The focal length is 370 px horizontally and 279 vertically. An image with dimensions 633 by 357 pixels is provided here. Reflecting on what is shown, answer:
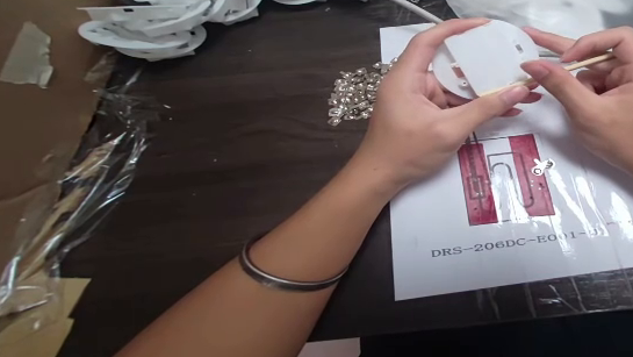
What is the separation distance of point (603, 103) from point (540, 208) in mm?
110

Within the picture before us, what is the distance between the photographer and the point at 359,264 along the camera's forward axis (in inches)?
11.00

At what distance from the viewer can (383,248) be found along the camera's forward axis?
274 millimetres

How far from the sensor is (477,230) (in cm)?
24.8

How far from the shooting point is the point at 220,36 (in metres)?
0.405

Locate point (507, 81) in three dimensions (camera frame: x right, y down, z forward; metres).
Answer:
(0.106, -0.074, 0.195)

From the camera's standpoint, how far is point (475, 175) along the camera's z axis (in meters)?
0.256

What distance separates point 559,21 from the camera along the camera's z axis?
0.246 metres

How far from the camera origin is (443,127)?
7.65 inches

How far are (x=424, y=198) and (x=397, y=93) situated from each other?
0.110 meters

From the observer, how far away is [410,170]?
0.219 meters

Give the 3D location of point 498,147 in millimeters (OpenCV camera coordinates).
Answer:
(126, -24, 254)

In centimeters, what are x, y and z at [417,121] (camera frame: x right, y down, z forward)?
(4.9, -3.8, 20.0)

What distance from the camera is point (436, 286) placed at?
25.2 centimetres
